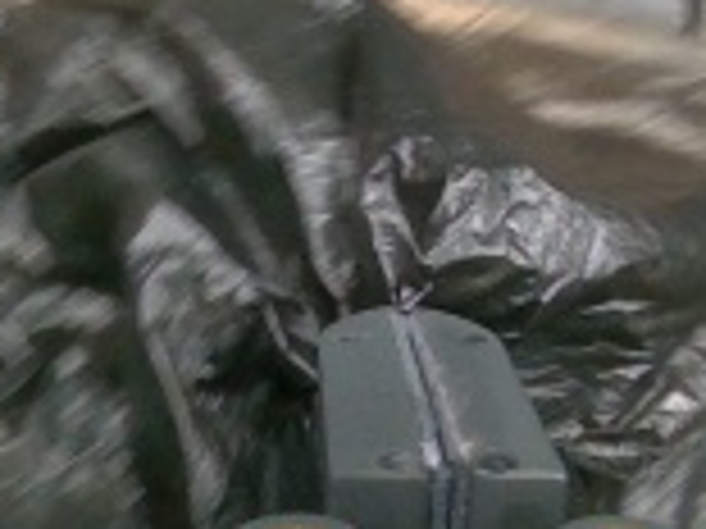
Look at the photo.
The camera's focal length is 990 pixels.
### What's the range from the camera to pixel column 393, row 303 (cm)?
About 14.1 cm.

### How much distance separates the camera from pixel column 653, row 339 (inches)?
About 5.8 in.

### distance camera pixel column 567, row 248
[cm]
About 15.2 cm.

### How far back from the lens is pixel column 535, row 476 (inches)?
About 3.2 in.

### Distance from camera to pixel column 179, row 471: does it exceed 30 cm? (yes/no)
No.

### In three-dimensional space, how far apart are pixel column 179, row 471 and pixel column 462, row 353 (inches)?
About 1.6 in.

